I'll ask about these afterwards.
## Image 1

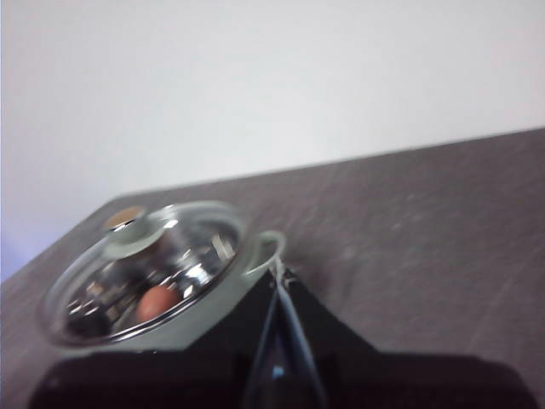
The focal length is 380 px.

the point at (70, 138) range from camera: 40.7 inches
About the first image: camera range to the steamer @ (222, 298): 14.0 inches
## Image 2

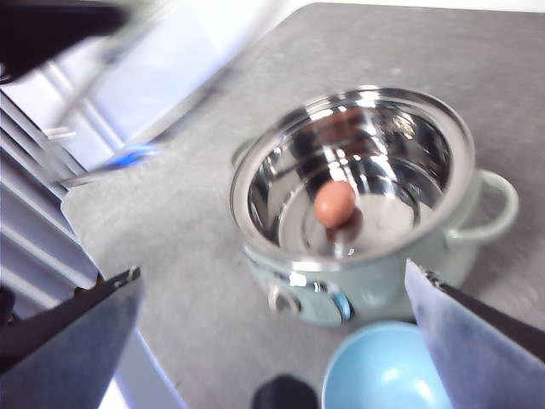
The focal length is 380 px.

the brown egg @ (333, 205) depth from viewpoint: 16.1 inches
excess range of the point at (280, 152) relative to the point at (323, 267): 5.5 inches
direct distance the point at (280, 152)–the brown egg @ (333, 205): 3.6 inches
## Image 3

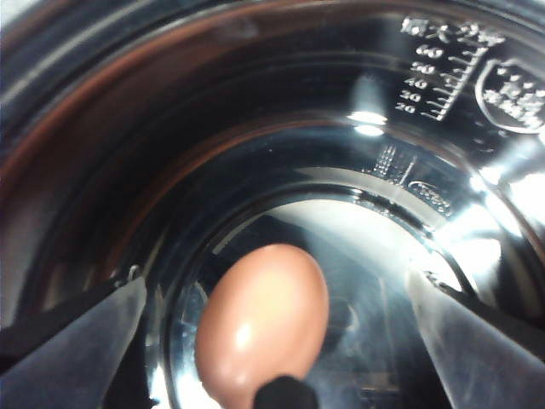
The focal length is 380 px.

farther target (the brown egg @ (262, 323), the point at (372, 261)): the point at (372, 261)
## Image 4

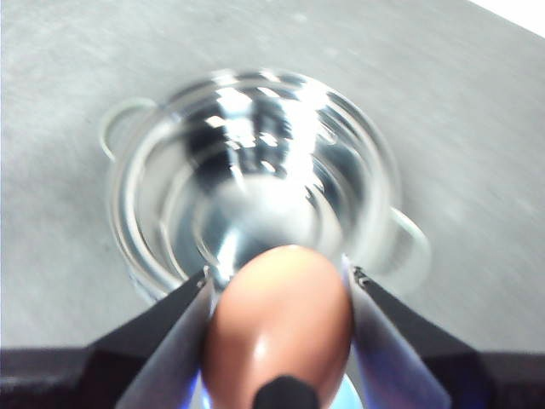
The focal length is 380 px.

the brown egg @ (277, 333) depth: 3.7 inches
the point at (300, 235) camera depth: 16.1 inches
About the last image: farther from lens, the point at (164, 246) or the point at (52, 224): the point at (52, 224)
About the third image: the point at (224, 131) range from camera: 5.9 inches
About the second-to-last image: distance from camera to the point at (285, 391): 3.4 inches
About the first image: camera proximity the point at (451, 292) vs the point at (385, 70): the point at (451, 292)
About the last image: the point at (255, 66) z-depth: 21.3 inches
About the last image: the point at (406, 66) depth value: 21.4 inches
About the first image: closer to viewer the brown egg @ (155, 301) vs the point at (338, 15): the brown egg @ (155, 301)
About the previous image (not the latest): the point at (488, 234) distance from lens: 6.2 inches
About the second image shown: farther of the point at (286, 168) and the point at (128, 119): the point at (128, 119)
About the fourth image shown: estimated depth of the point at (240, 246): 15.9 inches
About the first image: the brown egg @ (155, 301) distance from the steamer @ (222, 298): 5.0 inches
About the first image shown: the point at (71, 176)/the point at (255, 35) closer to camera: the point at (255, 35)
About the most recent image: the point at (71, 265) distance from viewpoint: 16.6 inches
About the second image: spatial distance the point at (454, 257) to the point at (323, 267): 4.6 inches
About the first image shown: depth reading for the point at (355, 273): 19.8 inches
